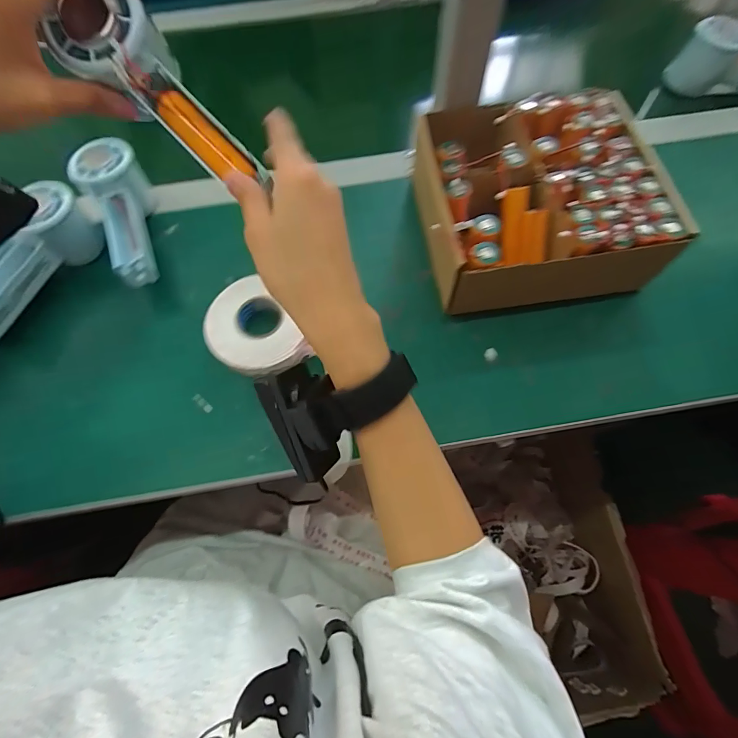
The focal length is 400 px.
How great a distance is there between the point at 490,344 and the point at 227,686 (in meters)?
0.303

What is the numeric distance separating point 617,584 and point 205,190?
88.5 centimetres

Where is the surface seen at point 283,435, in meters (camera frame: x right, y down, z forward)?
(-0.052, 0.040, 0.240)

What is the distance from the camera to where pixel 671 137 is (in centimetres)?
46.1

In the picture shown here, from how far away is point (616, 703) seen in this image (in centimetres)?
59.4

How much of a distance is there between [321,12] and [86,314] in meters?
0.560

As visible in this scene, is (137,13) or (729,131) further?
(729,131)

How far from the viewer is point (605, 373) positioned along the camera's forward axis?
1.147 ft

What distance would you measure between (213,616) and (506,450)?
70.0 cm

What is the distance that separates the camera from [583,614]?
72.8 centimetres

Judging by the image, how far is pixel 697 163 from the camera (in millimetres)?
450

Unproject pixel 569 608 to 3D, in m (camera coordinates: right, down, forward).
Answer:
(0.376, 0.450, 0.747)

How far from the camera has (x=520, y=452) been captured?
0.867 m

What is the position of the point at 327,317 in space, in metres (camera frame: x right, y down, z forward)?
(-0.023, -0.028, 0.216)

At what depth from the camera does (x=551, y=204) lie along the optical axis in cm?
33.5

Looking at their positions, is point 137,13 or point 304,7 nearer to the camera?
point 137,13

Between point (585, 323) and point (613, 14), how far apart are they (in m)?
0.604

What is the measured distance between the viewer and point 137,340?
14.71 inches

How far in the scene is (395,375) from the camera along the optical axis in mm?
224

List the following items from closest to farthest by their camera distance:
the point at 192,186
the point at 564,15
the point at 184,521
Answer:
the point at 192,186, the point at 184,521, the point at 564,15

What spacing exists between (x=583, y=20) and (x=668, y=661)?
3.658 feet

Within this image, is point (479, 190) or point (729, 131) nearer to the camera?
point (479, 190)

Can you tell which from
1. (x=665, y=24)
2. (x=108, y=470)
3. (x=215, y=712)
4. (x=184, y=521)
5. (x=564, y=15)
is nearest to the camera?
(x=215, y=712)
